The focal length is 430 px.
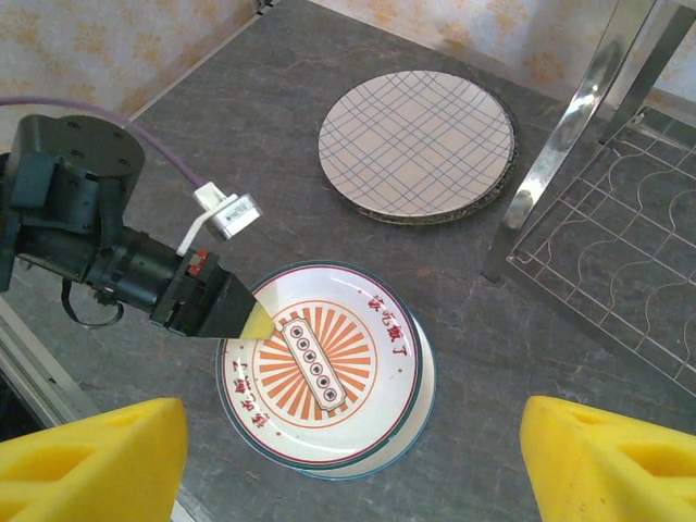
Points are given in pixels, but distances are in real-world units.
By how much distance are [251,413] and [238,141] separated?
429 mm

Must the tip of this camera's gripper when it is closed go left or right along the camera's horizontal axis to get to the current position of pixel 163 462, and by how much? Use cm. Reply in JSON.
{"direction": "left", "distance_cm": 3.8}

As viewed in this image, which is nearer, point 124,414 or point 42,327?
point 124,414

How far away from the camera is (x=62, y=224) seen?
290 millimetres

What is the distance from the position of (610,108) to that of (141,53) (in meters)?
0.745

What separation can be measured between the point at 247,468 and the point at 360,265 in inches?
10.08

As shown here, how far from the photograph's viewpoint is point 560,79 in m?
0.590

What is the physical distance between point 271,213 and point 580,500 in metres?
0.539

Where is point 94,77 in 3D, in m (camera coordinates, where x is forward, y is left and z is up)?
(0.686, 0.421, 0.293)

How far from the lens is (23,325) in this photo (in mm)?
547

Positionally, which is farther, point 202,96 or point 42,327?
point 202,96

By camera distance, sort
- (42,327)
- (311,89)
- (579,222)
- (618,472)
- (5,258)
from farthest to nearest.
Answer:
(311,89)
(42,327)
(579,222)
(5,258)
(618,472)

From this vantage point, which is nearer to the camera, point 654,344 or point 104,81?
point 654,344

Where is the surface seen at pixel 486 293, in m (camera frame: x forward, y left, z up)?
(0.493, -0.156, -0.041)

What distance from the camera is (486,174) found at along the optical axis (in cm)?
53.1

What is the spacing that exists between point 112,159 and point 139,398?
0.316 meters

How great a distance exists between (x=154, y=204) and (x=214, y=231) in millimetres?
297

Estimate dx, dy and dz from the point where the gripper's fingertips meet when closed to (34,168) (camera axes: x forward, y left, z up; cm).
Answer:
(16.2, 19.4, 8.9)

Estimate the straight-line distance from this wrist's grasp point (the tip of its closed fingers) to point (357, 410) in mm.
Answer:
292

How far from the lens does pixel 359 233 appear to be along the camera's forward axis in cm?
54.9

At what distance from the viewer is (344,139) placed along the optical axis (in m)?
0.585

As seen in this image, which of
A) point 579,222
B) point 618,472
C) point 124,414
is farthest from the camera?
point 579,222

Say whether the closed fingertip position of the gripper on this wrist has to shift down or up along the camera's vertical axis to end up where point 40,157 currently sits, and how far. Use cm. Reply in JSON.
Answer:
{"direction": "up", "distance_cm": 9.6}

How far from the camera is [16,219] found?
27.2cm

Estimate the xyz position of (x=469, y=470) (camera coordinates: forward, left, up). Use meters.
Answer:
(0.414, -0.115, -0.209)

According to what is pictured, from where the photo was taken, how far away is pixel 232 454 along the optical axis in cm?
44.6

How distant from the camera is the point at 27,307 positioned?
0.559 m
